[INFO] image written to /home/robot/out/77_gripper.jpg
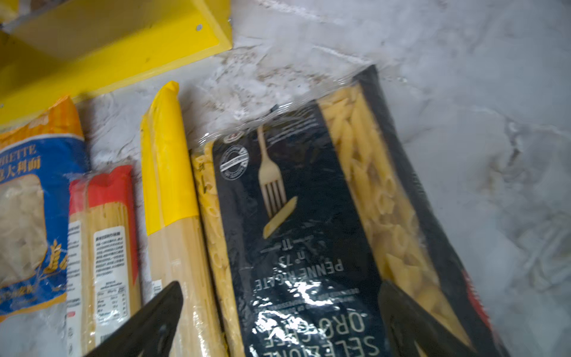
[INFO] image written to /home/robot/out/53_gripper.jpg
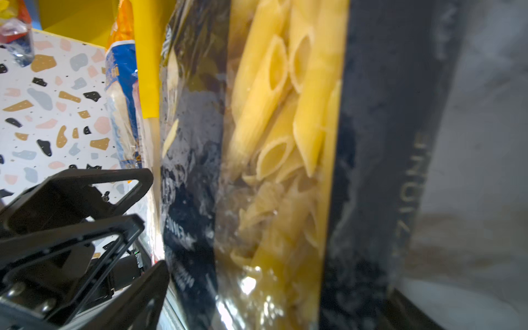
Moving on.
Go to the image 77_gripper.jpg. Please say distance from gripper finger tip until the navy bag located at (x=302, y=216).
0.06 m
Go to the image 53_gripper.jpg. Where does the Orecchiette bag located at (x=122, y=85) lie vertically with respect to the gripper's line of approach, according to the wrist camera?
up 0.06 m
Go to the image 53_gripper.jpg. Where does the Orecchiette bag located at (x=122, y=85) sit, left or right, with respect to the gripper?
left
